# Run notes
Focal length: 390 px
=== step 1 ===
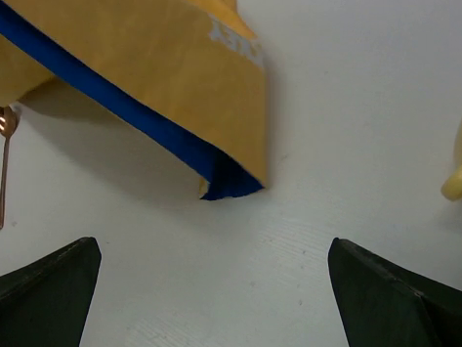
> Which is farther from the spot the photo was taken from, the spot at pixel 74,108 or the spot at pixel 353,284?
spot at pixel 74,108
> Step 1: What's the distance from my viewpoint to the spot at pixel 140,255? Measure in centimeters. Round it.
45
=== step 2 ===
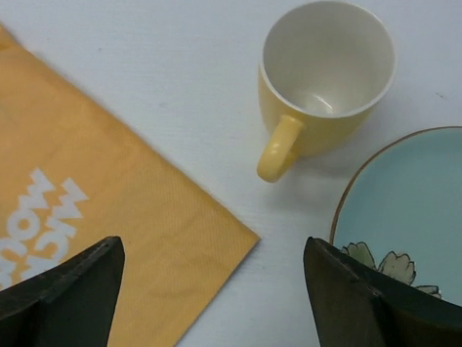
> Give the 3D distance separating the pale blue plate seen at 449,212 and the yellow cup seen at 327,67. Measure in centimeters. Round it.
14
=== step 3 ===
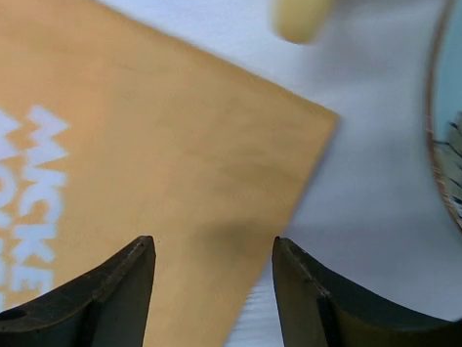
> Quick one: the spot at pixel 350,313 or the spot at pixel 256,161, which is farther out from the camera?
spot at pixel 256,161
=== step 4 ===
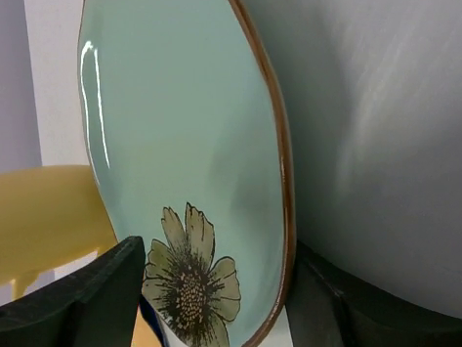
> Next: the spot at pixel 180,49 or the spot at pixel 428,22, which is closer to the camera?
spot at pixel 428,22
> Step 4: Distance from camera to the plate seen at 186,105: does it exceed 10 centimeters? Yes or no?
yes
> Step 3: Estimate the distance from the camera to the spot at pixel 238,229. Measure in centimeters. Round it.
19
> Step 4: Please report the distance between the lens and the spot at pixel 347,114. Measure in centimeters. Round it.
11
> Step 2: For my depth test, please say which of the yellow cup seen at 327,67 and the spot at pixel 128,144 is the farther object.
spot at pixel 128,144
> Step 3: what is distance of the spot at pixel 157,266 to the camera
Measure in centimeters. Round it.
20
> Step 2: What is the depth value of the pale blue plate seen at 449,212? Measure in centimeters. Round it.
29
